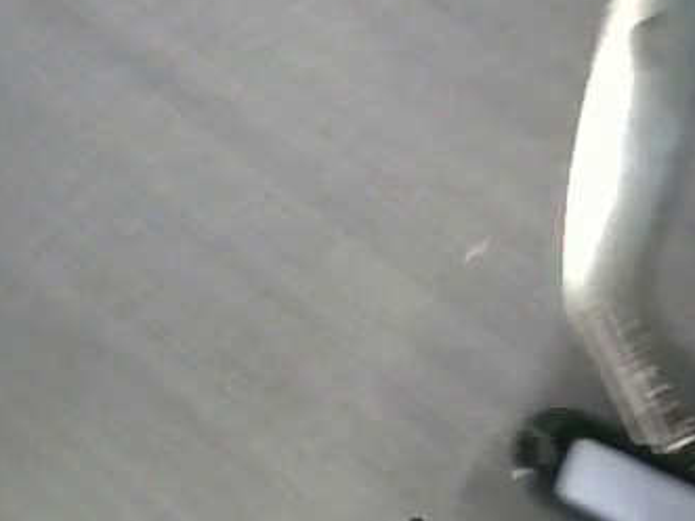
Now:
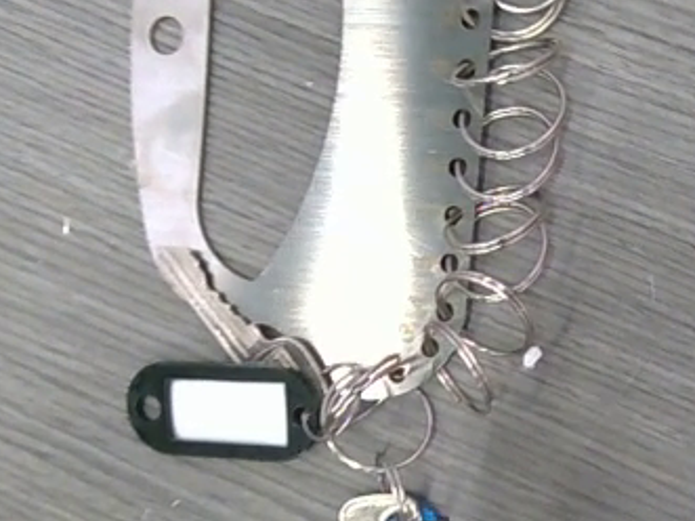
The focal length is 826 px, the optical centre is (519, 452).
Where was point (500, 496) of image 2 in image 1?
out of view
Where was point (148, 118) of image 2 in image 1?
[605, 137]
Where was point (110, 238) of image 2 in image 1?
[523, 277]
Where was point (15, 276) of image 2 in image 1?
[407, 293]
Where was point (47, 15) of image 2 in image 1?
out of view
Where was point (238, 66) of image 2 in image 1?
out of view
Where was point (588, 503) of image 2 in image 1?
out of view
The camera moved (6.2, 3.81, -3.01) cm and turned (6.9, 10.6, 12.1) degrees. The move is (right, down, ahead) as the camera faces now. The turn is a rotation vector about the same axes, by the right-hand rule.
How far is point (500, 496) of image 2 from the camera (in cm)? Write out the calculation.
In image 1: out of view, so can't triangulate
Depth by eye ≈ 18.4 cm
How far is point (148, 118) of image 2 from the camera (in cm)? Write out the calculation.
In image 1: (605, 137)
Lens distortion: small
Without the rotation = (605, 137) rotated by (-6.9, -10.6, -12.1) degrees = (397, 250)
Shift in x = 397 − 148 = 249 px
Pixels from centre = 397 − 519 = -122 px
Depth = (focal length × move right − pixels from centre × move ahead) / shift = (826 × 6.2 − (-122) × (-3.01)) / 249 = (5121.2 − 367.22) / 249 = 4753.98 / 249 = 19.1 cm
